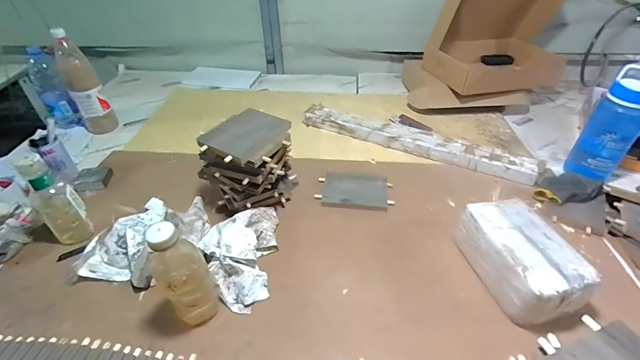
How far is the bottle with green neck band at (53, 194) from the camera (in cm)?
64.0
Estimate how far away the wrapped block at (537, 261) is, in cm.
59.4
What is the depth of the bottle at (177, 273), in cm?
51.6
